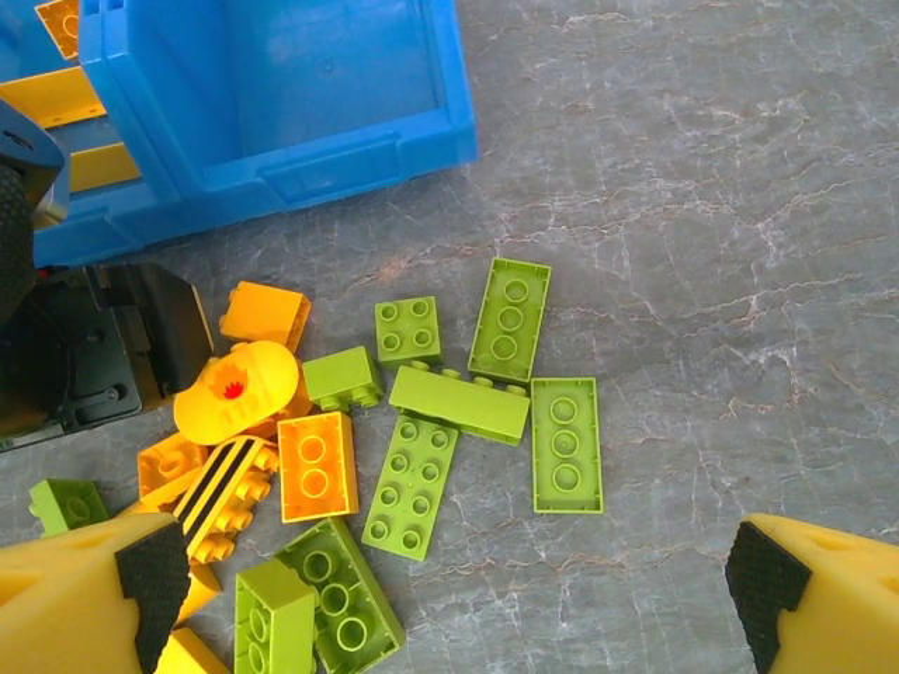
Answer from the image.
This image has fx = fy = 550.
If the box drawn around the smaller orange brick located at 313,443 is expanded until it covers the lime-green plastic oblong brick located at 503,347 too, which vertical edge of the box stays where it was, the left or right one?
Left
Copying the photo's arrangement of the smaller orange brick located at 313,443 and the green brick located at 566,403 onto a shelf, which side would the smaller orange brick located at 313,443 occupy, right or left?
Left
